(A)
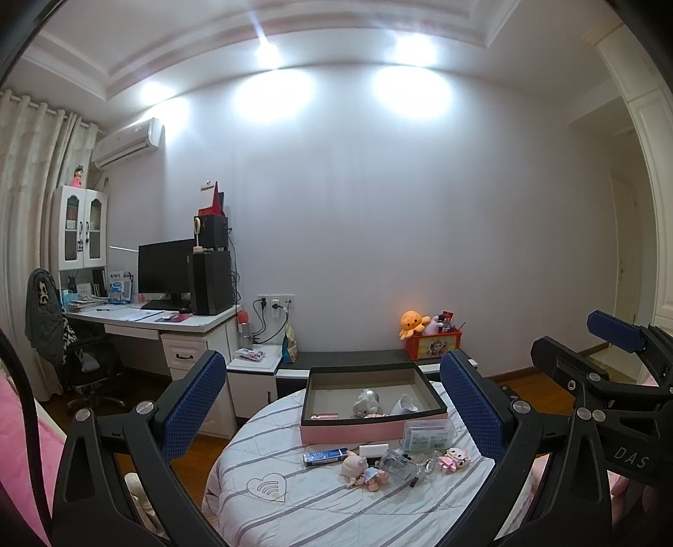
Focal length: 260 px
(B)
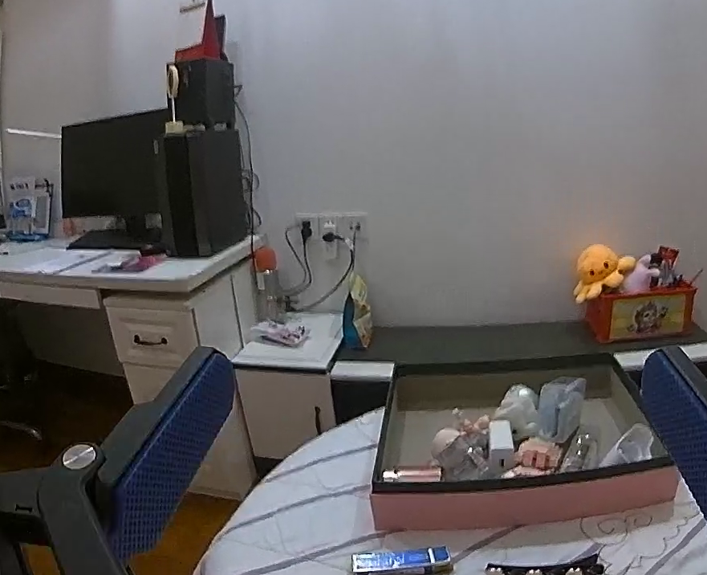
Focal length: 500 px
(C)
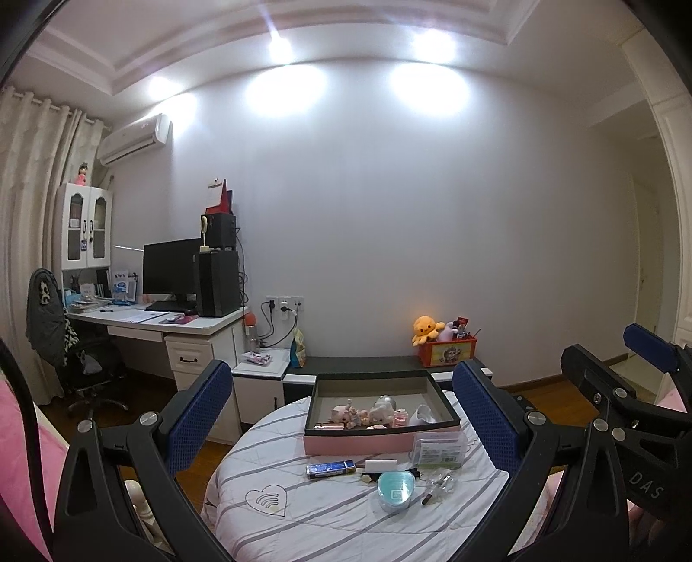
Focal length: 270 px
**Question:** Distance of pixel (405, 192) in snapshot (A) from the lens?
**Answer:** Roughly 1.54 meters.

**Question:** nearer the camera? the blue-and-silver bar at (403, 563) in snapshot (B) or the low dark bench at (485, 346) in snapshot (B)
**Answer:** The blue-and-silver bar.

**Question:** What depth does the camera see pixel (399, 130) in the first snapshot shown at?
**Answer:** Roughly 1.51 meters.

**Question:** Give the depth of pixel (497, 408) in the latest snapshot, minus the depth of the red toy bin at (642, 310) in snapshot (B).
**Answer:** -1.20 meters.

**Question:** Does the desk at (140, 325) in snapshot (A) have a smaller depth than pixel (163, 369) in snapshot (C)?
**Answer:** Yes.

